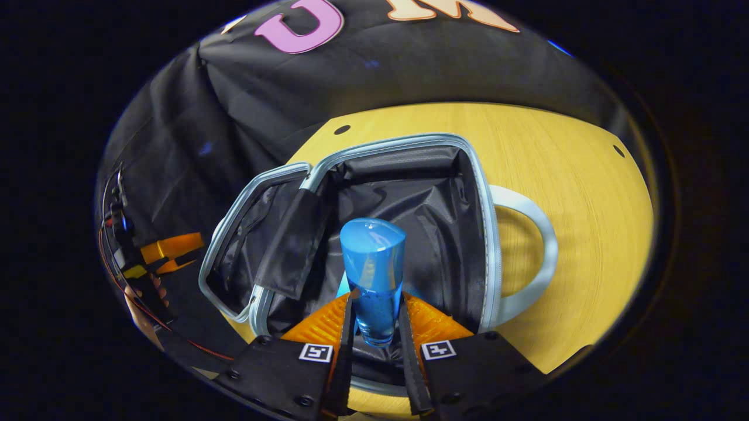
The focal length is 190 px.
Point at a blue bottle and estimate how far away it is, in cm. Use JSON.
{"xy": [373, 275], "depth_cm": 9.2}
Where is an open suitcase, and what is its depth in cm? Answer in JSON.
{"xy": [484, 193], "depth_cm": 15.6}
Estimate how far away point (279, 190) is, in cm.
34.8
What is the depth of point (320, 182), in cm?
27.5
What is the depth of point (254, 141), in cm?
64.5
